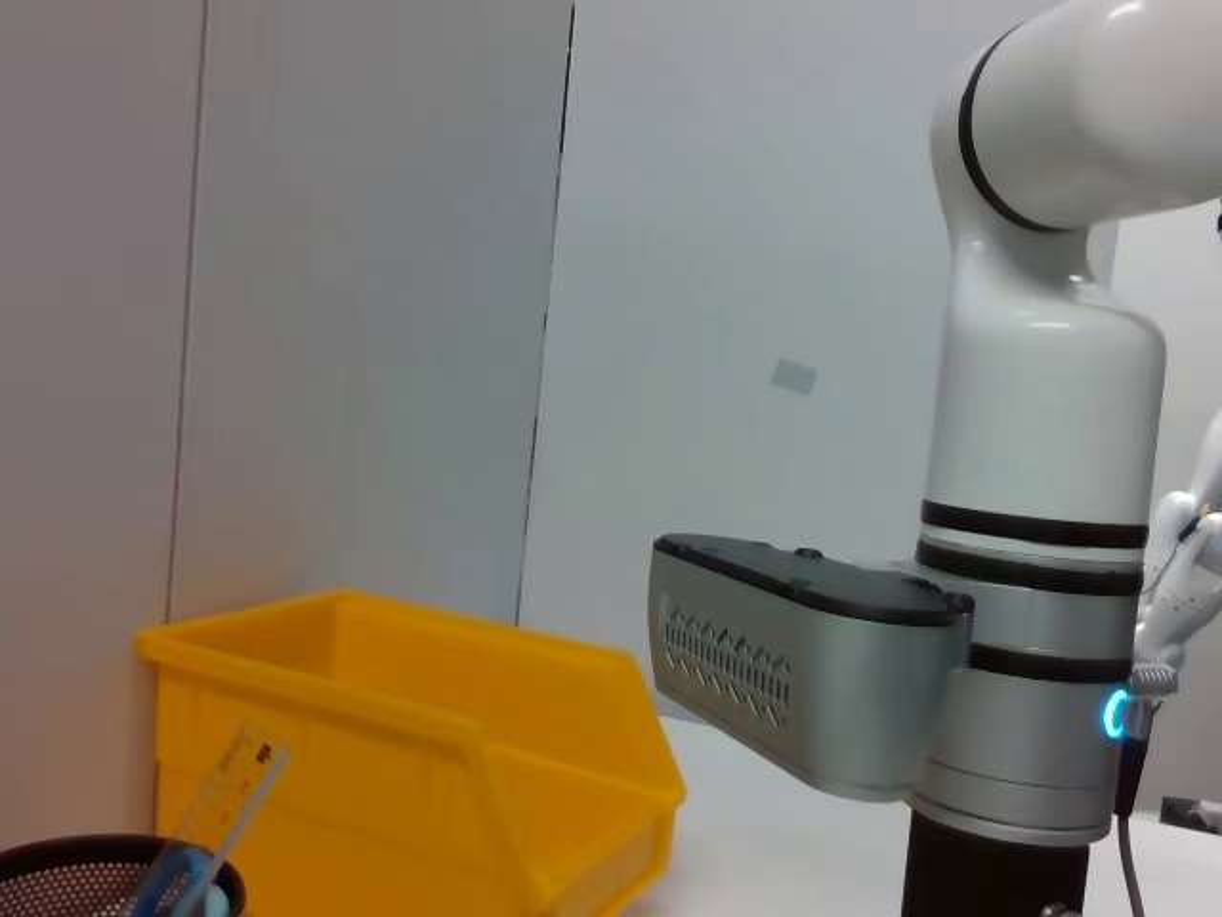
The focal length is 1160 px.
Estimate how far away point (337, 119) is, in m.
0.608
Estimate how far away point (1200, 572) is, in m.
1.823
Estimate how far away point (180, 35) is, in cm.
49.9
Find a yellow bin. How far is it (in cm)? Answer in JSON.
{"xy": [482, 768], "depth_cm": 43.7}
